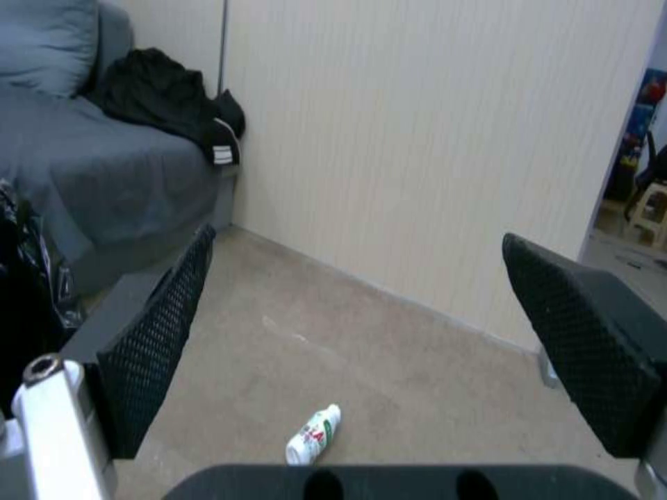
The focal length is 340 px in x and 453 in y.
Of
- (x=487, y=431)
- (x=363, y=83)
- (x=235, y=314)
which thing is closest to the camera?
(x=487, y=431)

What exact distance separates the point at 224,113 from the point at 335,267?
1.952 feet

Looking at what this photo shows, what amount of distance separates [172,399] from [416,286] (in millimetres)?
829

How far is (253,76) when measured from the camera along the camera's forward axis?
4.176 feet

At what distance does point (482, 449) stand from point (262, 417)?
18.91 inches

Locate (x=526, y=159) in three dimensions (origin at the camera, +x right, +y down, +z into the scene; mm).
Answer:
(581, -209, 1041)

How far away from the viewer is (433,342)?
105.9 centimetres

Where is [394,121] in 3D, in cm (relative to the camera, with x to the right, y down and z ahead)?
(19.8, -32.3, 114.3)

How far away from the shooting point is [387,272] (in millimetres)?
1251

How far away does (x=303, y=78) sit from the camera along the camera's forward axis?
1.215 meters

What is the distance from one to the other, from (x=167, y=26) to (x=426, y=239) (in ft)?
3.859

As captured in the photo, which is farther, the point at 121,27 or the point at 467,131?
the point at 121,27

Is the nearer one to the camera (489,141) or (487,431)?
(487,431)

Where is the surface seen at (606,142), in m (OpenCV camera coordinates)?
(0.773, -0.231, 0.969)

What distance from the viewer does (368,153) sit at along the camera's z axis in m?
1.192

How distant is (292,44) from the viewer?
3.952ft

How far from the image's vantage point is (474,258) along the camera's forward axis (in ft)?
3.751

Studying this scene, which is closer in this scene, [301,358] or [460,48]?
[301,358]

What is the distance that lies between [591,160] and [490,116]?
0.979 feet

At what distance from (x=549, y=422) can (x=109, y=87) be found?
158.7 centimetres

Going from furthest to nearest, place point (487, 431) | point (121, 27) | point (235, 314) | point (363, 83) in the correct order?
point (121, 27)
point (363, 83)
point (235, 314)
point (487, 431)

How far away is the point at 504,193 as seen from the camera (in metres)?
1.077

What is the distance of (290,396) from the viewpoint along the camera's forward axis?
0.756m
